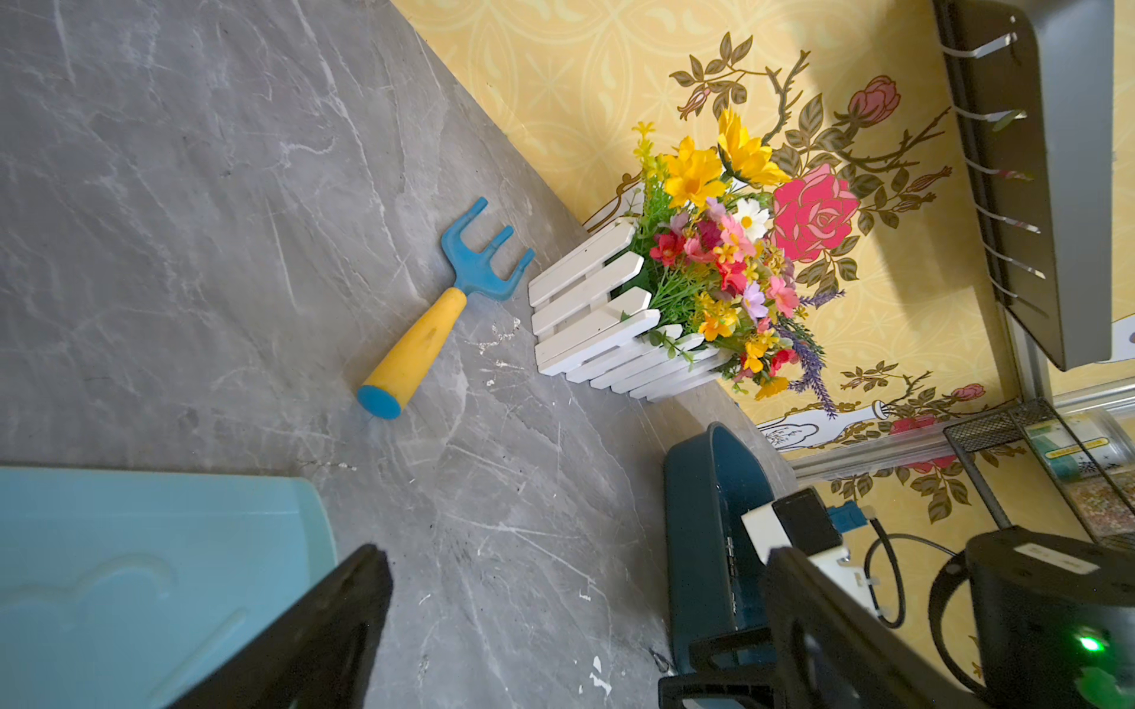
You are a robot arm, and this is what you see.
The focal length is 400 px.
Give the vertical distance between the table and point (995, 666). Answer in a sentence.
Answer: Relative to the table, the height of point (995, 666) is 212mm.
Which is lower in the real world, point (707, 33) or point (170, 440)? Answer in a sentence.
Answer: The one that's lower is point (170, 440).
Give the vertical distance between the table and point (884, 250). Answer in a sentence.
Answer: Measured up from the table, point (884, 250) is at 282mm.
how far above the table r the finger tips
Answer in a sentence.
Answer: To bring its tips level with the table, the hand must descend 150mm.
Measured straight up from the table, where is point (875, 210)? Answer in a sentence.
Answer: Point (875, 210) is 288mm above the table.
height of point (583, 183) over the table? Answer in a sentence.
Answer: Point (583, 183) is 22mm above the table.
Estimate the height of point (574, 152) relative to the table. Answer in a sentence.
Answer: Measured up from the table, point (574, 152) is at 38mm.
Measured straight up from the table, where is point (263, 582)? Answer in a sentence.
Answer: Measured up from the table, point (263, 582) is at 0mm.
